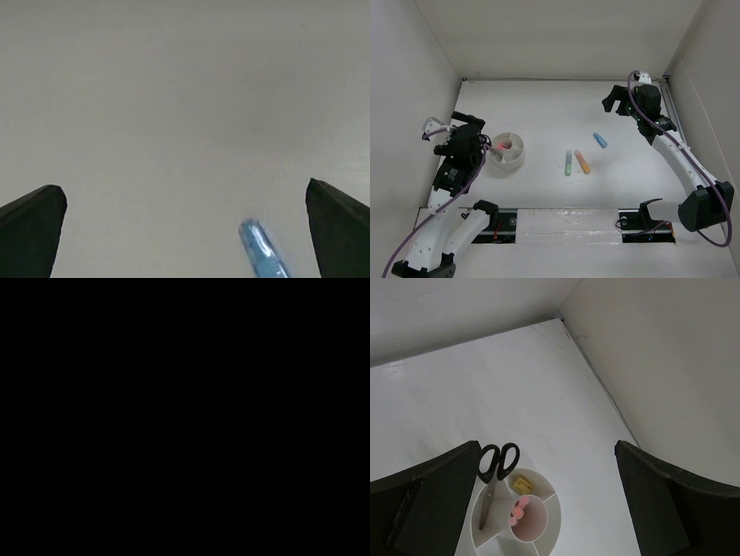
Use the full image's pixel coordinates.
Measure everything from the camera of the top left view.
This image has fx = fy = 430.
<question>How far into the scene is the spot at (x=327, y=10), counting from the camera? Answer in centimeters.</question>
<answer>41.4</answer>
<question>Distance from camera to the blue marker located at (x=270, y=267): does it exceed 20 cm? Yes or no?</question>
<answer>Yes.</answer>
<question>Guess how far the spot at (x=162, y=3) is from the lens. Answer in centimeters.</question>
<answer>49.1</answer>
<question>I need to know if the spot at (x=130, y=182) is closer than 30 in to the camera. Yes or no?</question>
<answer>Yes.</answer>
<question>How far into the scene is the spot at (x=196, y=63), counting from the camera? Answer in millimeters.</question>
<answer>453</answer>
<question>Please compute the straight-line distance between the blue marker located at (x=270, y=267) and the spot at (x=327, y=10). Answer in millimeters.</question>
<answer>253</answer>
